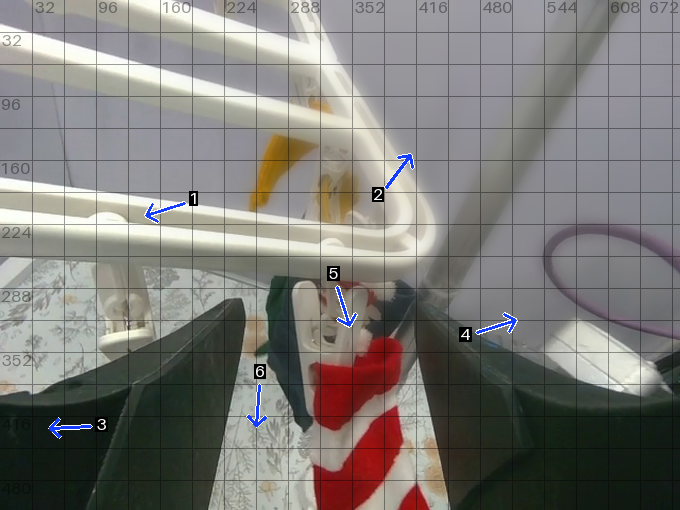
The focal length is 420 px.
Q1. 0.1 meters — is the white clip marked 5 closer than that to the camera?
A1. no

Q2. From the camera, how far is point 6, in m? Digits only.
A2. 0.526

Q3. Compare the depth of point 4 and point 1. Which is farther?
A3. point 4

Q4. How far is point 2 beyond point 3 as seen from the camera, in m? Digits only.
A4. 0.500

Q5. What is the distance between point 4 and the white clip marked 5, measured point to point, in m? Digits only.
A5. 0.632

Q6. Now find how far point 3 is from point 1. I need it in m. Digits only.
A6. 0.086

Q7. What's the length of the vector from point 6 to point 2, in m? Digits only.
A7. 0.401

